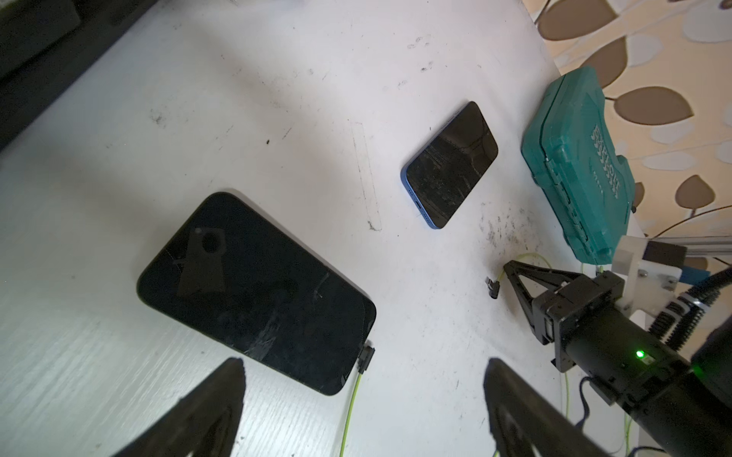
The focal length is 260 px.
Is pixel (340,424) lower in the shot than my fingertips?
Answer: Yes.
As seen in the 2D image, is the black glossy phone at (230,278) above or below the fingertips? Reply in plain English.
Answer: In the 2D image, the black glossy phone at (230,278) is above the fingertips.
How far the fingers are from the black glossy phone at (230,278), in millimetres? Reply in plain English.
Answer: Distance from the fingertips to the black glossy phone at (230,278): 107 mm.
